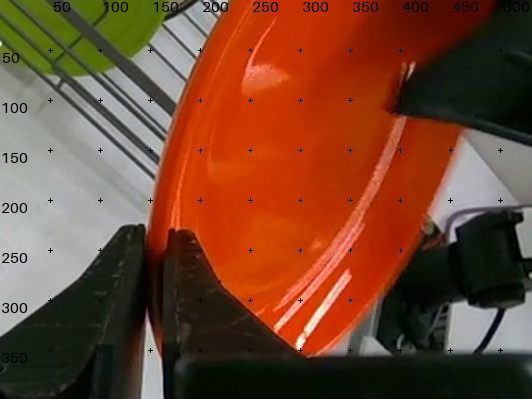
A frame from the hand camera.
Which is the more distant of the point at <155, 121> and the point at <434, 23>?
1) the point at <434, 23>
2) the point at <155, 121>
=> 2
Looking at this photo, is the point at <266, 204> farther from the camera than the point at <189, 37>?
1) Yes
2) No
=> 2
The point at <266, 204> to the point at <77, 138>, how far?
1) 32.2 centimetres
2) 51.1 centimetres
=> 1
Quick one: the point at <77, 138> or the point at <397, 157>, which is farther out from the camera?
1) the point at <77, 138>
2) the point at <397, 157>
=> 1
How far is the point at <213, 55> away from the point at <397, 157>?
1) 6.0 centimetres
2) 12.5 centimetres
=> 2
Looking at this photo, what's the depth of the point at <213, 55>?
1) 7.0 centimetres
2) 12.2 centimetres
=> 2
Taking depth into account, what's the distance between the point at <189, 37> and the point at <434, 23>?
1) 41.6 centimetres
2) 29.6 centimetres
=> 1
